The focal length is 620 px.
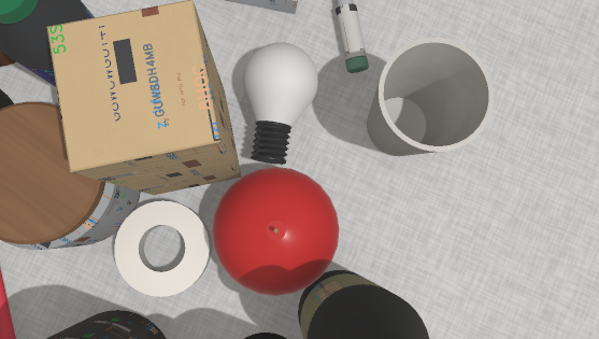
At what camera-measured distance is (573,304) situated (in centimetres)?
45.5

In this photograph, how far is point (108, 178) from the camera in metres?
0.30

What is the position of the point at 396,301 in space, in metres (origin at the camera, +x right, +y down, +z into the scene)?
(0.047, 0.064, 0.304)

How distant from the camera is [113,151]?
262 mm

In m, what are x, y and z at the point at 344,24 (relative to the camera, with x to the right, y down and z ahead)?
(0.033, -0.107, 0.451)

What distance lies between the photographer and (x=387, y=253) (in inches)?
17.80

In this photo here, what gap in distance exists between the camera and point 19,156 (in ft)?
1.14

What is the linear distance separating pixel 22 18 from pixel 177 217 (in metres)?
0.17

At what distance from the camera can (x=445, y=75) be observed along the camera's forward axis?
0.39m

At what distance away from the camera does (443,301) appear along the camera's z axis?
451 mm

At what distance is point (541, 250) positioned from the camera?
1.500ft

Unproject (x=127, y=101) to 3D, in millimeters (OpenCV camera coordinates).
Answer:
(-74, -29, 265)

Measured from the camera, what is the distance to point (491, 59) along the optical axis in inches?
18.47
